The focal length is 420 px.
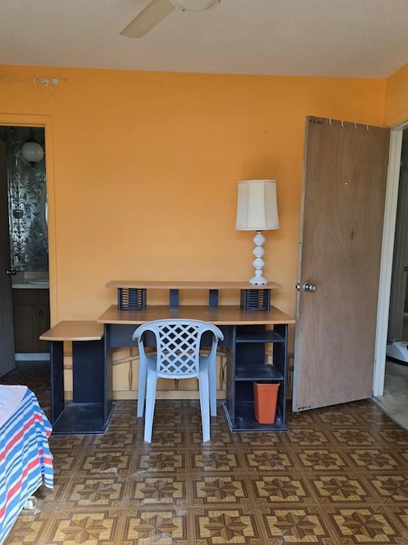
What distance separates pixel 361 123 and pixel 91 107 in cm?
211

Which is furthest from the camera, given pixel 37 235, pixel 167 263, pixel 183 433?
pixel 37 235

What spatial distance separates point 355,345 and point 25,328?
3.26 m

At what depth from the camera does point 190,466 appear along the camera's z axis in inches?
95.0

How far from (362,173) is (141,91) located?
1.78 metres

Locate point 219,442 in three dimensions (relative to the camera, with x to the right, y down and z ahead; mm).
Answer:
(98, 1110, 2719)

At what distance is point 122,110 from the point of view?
3.32 metres

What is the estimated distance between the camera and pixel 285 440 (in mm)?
2781

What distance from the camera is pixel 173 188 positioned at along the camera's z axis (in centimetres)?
339

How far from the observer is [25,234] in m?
4.62

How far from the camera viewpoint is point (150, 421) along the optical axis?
8.94ft

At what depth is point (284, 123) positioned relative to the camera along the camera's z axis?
343 centimetres

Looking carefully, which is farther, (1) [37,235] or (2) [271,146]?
(1) [37,235]

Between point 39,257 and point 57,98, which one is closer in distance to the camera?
point 57,98

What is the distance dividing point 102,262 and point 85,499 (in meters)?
1.82

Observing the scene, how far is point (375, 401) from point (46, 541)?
106 inches

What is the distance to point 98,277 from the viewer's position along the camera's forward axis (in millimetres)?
3399

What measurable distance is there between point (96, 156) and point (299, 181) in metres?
1.62

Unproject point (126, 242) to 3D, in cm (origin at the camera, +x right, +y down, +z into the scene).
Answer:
(-62, -24, 339)

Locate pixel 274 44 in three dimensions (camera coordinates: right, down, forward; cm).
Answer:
(45, -148, 285)

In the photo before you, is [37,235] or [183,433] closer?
[183,433]

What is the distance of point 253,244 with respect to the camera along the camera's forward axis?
11.5 ft

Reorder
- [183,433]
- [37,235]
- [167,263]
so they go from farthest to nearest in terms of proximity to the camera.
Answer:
[37,235] → [167,263] → [183,433]
